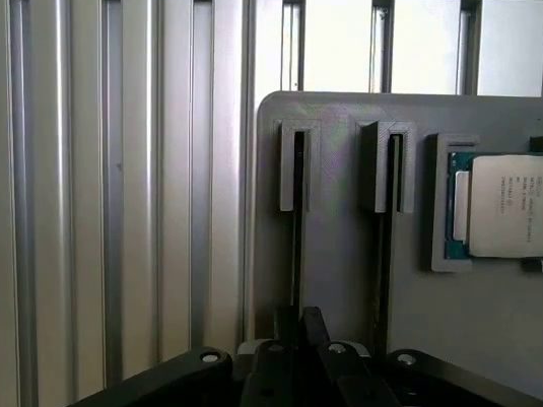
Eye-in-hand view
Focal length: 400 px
Guess how far the spot at pixel (360, 319) is from the lens. Give it in cm. Roughly is fine. Return JSON. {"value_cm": 18}
How far is it from the spot at pixel (360, 319) over to the spot at pixel (366, 398)? Give it in cm. Roughly is fine. Return JSON. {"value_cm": 10}
Distance from camera: which is greater, the spot at pixel (366, 398) or the spot at pixel (454, 121)? Return JSON. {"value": "spot at pixel (454, 121)"}
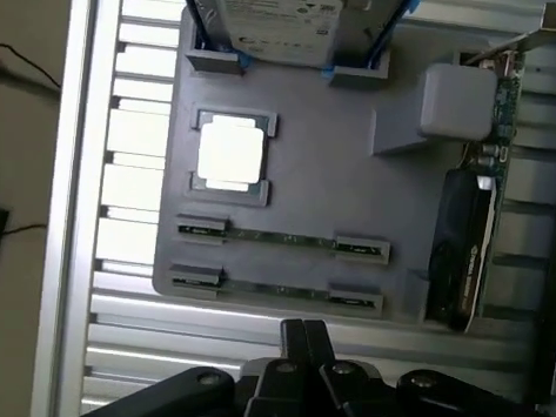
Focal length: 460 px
Guess how far the spot at pixel (541, 119) is from the lens. Give it in cm. Roughly is fine. Return JSON. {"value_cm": 33}
How far is it from the spot at pixel (24, 51) over to the spot at pixel (546, 95)? Give it in cm. Roughly is fine. Return JSON. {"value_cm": 125}
Distance from camera: which is greater, the spot at pixel (510, 14) or the spot at pixel (474, 246)? Return JSON. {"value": "spot at pixel (510, 14)"}
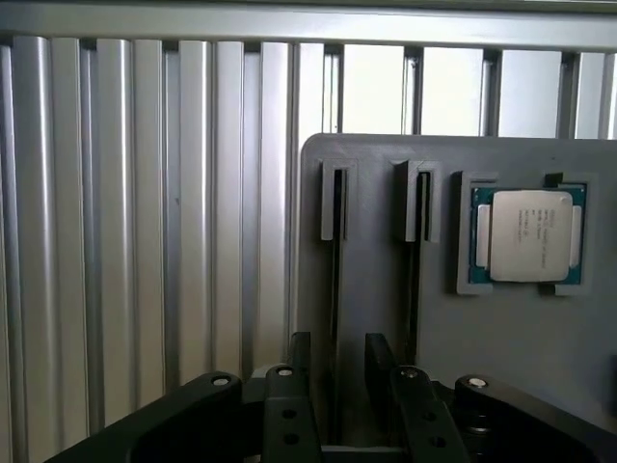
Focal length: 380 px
Guess how far the spot at pixel (356, 307) is from the lens. Give it in cm. Roughly is fine. Return JSON. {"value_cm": 19}
How far is it from the spot at pixel (306, 73) over to the spot at pixel (457, 230)? Give it in cm. Roughly is fine. Return JSON. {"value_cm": 11}
